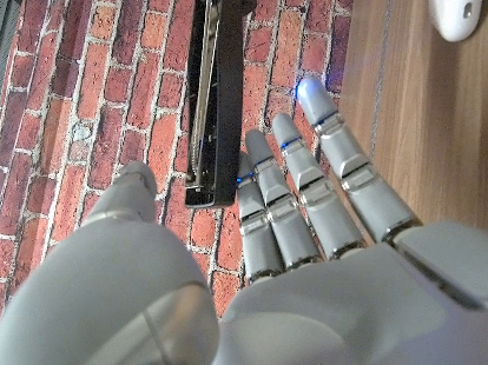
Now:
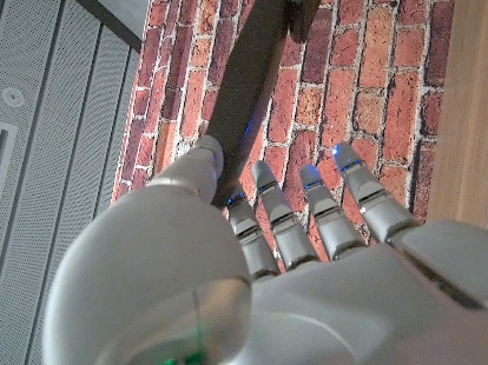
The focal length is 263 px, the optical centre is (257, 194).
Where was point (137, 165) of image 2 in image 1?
[17, 148]
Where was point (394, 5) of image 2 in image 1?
[303, 11]
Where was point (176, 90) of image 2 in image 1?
[71, 61]
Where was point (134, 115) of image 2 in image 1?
[13, 86]
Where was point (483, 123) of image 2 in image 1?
[363, 130]
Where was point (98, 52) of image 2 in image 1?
out of view
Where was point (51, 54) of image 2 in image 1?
out of view
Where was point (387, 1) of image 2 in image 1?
[297, 6]
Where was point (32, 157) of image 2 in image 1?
out of view
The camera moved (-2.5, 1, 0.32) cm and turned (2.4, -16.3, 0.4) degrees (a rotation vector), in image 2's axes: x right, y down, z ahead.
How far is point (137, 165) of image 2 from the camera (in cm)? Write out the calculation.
Same point in image 1: (17, 148)
Lens distortion: small
Corrected for the turn = (17, 148) rotated by (-2.4, 16.3, -0.4) degrees = (129, 168)
Parallax in x = 129 − 137 = -8 px, too small to triangulate
Estimated depth ≈ 78.4 cm
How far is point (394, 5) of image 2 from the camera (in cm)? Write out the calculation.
Same point in image 1: (303, 11)
Lens distortion: small, but non-square pixels can throw off triangulation
Estimated depth ≈ 60.8 cm
